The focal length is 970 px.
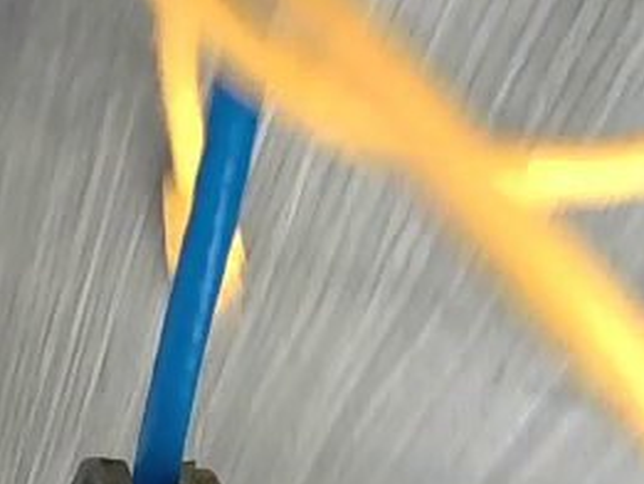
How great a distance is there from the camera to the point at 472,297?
0.22 m

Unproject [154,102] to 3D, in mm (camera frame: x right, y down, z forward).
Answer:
(-31, -26, 180)

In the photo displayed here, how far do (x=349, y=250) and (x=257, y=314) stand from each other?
0.03m

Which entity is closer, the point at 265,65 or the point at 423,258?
the point at 265,65

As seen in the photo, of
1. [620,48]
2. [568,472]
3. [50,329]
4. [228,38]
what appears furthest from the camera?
[568,472]

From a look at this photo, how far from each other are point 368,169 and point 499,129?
25 mm

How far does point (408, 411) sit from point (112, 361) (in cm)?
7.3

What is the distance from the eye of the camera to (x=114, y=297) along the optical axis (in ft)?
0.67

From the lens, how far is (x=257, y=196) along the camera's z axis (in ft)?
0.64

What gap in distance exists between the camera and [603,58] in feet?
0.62

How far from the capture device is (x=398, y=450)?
24.5 cm

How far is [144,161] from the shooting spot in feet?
0.61

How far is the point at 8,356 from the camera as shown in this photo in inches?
8.32

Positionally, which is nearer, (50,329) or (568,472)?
(50,329)

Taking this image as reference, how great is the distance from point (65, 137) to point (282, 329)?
0.07 meters

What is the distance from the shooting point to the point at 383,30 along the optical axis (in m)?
0.18

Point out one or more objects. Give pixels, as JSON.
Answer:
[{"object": "thin blue round cable", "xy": [203, 230]}]

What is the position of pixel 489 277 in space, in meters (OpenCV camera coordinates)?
(0.035, 0.008, 0.214)
